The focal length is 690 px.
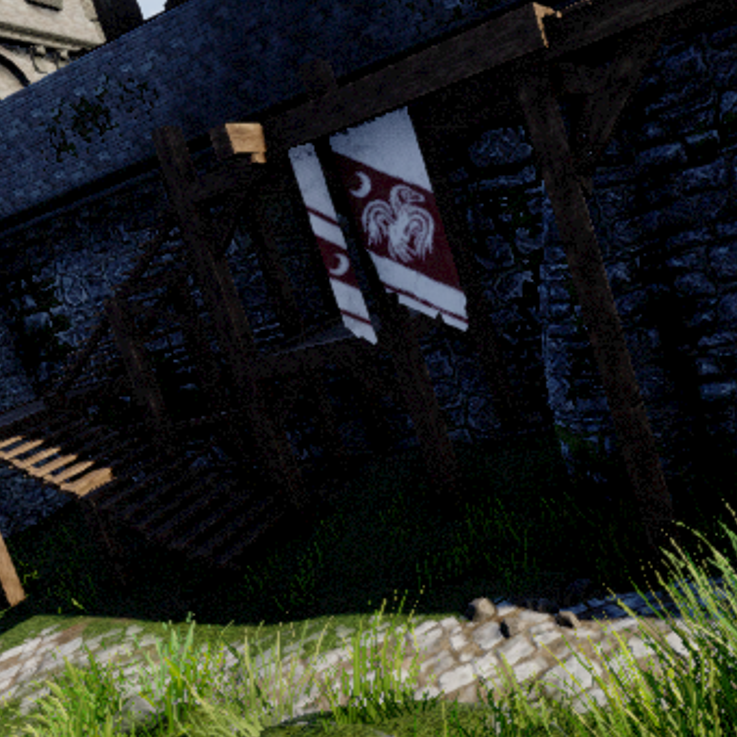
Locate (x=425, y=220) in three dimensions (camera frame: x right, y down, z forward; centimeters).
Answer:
(72, -180, 807)

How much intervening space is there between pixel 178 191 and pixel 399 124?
5.06 metres

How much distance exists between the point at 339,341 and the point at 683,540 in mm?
5737

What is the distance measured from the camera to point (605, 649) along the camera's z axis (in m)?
6.49

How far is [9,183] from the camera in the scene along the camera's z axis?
18088 millimetres

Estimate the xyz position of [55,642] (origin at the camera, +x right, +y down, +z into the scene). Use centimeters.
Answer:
(-440, 385, 1164)

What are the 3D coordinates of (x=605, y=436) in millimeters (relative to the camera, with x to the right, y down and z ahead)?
(3122, 847, 8806)

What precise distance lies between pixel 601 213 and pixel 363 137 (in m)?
3.14

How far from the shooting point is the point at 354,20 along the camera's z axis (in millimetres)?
12350

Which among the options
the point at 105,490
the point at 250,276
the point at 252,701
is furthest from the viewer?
the point at 250,276

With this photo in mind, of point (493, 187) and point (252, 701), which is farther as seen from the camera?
point (493, 187)

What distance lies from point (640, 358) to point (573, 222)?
2529 millimetres

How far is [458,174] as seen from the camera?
42.2 feet

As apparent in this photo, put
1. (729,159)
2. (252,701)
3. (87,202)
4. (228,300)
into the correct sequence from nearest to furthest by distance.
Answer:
(252,701) < (729,159) < (228,300) < (87,202)

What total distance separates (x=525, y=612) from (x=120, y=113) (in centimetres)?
1363

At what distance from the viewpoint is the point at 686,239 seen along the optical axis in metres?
8.05

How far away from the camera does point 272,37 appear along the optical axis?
13.3 meters

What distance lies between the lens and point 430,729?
12.8ft

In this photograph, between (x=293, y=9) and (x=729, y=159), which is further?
(x=293, y=9)

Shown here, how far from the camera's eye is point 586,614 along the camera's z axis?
7.23m

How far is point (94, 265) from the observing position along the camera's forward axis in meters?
18.3

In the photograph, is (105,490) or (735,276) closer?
(735,276)

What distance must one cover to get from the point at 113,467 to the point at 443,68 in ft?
31.4
